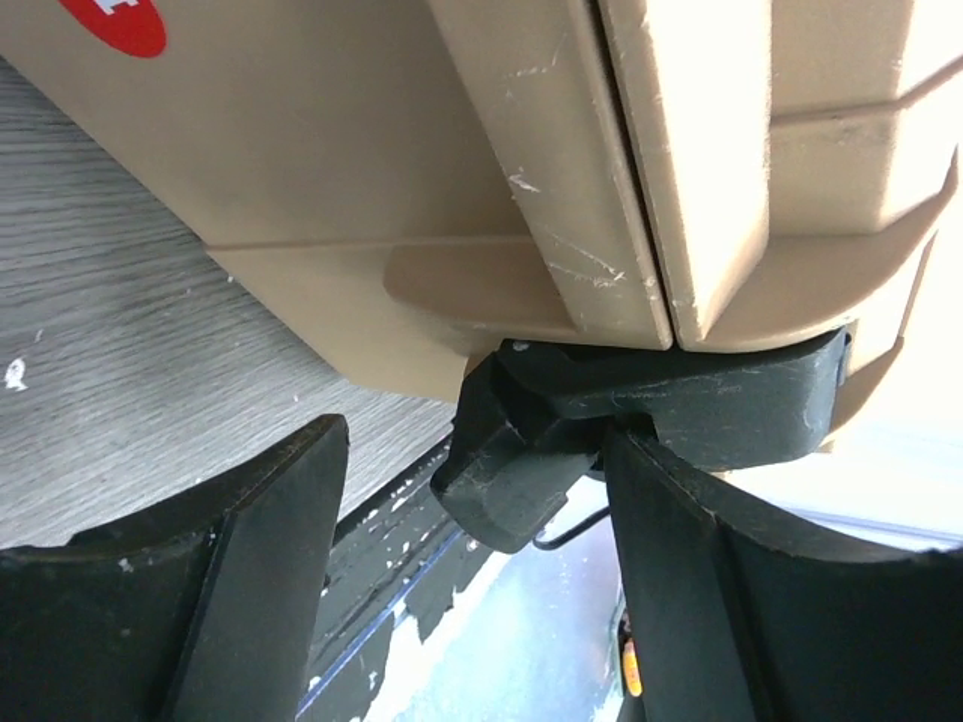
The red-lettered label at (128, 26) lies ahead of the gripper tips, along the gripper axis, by 5 cm.
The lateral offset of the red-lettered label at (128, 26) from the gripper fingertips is 7 cm left.
